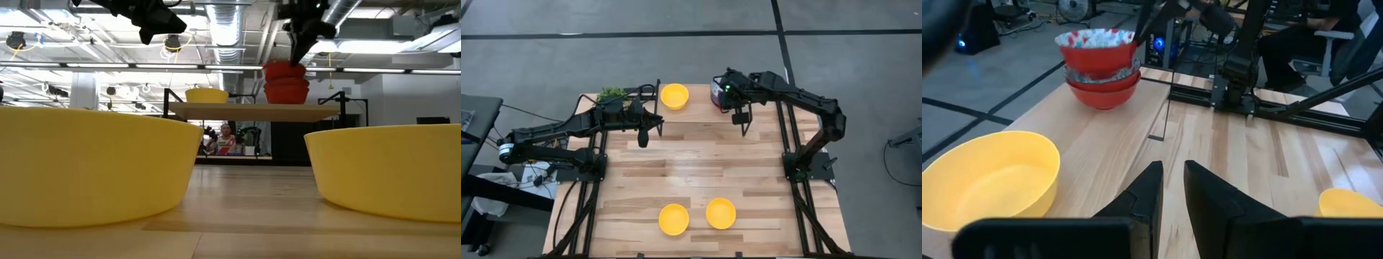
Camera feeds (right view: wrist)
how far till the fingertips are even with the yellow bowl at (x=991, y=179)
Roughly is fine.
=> about 12 centimeters
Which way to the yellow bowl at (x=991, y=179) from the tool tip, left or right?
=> left
